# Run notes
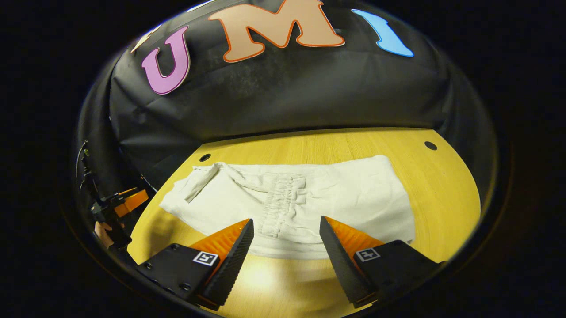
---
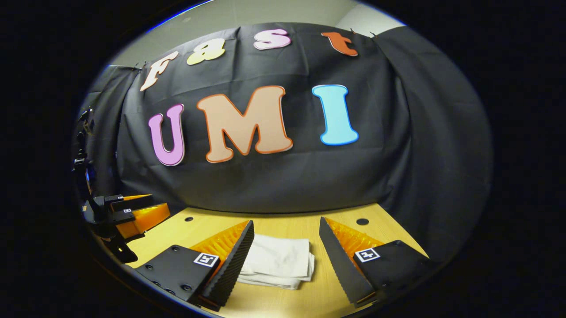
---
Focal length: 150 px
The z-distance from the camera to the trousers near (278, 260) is 12.1 inches.
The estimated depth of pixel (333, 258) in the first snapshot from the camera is 3.3 inches.
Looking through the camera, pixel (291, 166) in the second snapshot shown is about 22.0 inches away.
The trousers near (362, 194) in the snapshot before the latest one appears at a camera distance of 8.4 inches.
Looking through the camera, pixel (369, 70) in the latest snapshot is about 17.5 inches away.
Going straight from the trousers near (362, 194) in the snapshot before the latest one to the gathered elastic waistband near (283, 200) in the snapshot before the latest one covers 5.5 inches.
